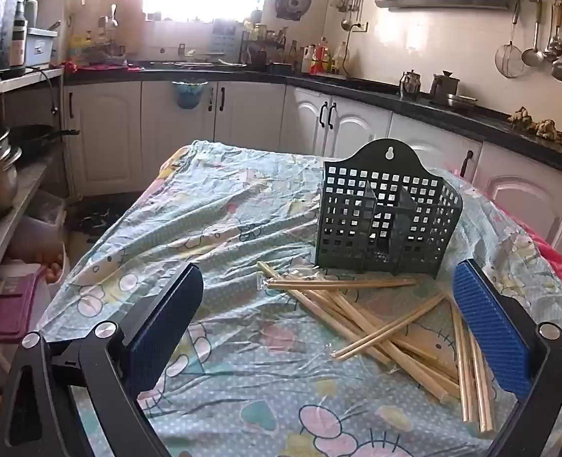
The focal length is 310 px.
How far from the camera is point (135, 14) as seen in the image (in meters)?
1.431

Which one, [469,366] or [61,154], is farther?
[61,154]

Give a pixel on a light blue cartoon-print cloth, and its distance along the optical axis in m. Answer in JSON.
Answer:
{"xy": [234, 226], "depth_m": 0.455}

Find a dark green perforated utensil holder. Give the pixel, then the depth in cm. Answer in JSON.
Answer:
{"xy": [389, 216], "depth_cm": 36.2}

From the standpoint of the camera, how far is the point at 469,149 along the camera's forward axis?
77.6 cm

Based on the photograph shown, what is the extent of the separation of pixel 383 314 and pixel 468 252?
0.227 m

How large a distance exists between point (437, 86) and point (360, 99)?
1.374ft

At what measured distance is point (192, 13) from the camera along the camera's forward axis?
164.5 cm

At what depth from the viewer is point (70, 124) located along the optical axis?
1.194m

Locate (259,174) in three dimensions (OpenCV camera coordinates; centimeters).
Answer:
(-4.6, -11.3, 64.7)

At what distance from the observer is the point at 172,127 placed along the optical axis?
146.1 centimetres

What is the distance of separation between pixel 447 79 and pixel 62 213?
177.8cm

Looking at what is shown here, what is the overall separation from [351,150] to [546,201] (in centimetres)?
84.6

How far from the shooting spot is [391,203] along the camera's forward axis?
0.402m

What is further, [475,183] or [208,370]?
[475,183]

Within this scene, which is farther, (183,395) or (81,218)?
(81,218)

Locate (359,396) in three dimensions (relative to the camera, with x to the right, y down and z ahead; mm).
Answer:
(60, 144, 225)

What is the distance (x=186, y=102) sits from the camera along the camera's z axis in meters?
1.377

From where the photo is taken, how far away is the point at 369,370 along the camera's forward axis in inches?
10.04
